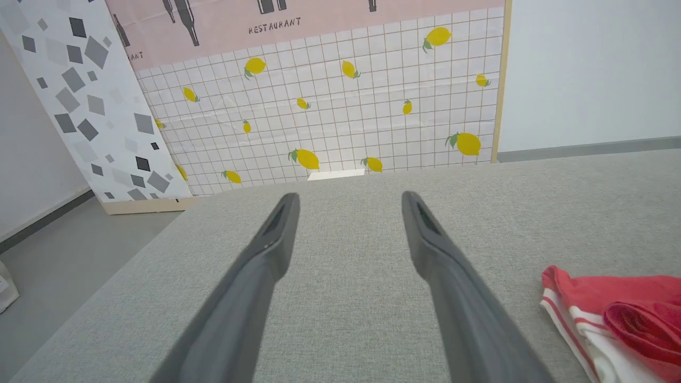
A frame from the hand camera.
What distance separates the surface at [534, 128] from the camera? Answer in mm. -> ~1048 mm
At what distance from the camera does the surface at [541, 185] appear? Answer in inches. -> ~13.9 in
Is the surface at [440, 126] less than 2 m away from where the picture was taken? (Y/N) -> Y
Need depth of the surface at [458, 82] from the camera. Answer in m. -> ~0.834 m
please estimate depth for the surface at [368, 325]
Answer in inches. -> ~8.7 in
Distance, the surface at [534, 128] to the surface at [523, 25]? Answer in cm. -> ~40.3 cm
